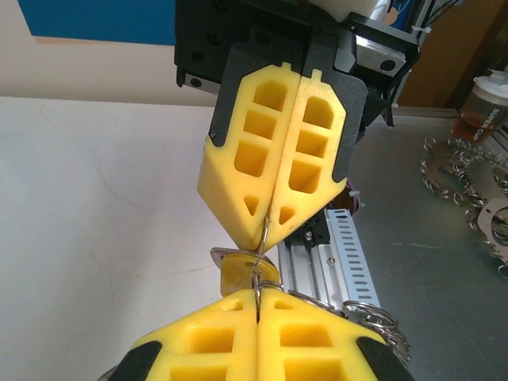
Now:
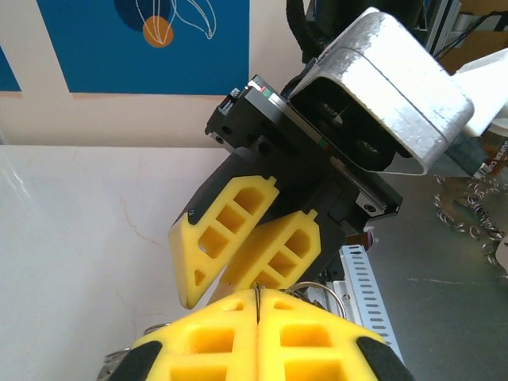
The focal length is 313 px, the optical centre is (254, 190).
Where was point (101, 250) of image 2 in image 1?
[73, 210]
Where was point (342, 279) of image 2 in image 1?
[327, 242]
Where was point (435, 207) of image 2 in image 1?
[421, 173]
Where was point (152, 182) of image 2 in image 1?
[129, 139]
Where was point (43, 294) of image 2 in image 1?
[9, 255]
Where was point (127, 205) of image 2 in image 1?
[101, 164]
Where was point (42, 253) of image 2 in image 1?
[7, 213]
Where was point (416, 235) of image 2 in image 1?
[401, 200]
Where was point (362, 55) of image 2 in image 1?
out of view
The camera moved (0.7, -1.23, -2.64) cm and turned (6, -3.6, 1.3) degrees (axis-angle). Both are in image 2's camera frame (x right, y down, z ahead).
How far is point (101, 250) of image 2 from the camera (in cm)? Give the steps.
Same point in image 1: (73, 210)
Lens distortion: small
Without the rotation = (73, 210) rotated by (-6, 3.6, -1.3) degrees = (97, 246)
Disparity in x = 97 - 101 = -4 px, too small to triangulate
Depth by eye ~ 52.4 cm
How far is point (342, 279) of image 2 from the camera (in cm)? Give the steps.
Same point in image 1: (327, 242)
Lens distortion: small
Without the rotation = (327, 242) rotated by (-6, 3.6, -1.3) degrees = (352, 276)
Disparity in x = 352 - 342 = 10 px
Pixels from centre = 352 - 254 = 98 px
Depth = (focal length * move right - pixels from centre * move ahead) / disparity = (313 * 0.7 - 98 * (-2.64)) / 10 = (219.1 - (-258.72)) / 10 = 477.82 / 10 = 47.8 cm
